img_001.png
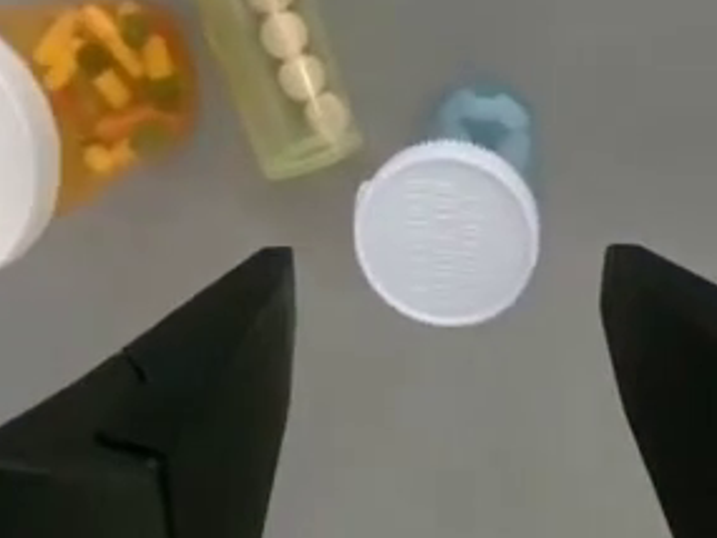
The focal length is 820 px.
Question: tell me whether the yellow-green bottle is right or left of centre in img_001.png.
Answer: Left

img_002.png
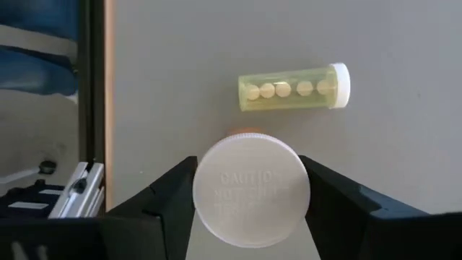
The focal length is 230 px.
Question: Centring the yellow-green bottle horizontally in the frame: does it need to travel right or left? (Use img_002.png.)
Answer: Left

